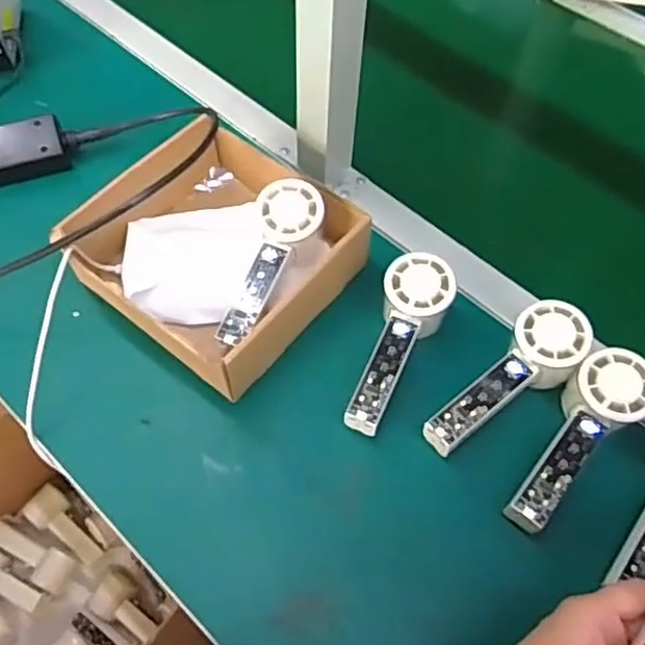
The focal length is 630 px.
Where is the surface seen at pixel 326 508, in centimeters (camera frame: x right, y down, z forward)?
(0.2, 14.2, 47.7)

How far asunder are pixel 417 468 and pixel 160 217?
323mm

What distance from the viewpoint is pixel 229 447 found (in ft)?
1.630

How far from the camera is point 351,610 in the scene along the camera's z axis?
44.5 centimetres

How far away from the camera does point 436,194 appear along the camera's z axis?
34.48 inches

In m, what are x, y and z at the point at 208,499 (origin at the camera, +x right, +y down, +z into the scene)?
(-0.088, 0.137, 0.483)

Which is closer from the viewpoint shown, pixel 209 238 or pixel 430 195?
pixel 209 238

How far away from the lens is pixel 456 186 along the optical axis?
0.856 m

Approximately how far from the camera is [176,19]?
3.048ft

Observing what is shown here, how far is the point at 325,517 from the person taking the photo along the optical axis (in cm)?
47.5

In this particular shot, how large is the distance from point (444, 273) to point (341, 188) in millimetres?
167

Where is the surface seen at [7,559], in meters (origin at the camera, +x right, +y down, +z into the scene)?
(-0.486, 0.366, 0.964)

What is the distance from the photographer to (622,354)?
48.0cm

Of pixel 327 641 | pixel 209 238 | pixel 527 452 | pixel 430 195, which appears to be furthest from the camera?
pixel 430 195

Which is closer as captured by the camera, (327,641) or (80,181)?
(327,641)

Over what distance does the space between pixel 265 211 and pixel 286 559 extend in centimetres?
27.5

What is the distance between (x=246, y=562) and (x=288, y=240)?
254 millimetres

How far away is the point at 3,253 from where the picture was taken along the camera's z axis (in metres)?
0.601

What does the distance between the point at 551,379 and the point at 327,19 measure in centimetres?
33.1

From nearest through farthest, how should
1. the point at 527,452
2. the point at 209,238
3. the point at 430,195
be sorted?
the point at 527,452 → the point at 209,238 → the point at 430,195

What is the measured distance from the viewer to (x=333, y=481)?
1.587ft

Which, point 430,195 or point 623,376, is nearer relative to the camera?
point 623,376

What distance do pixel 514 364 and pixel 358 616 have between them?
21.9cm
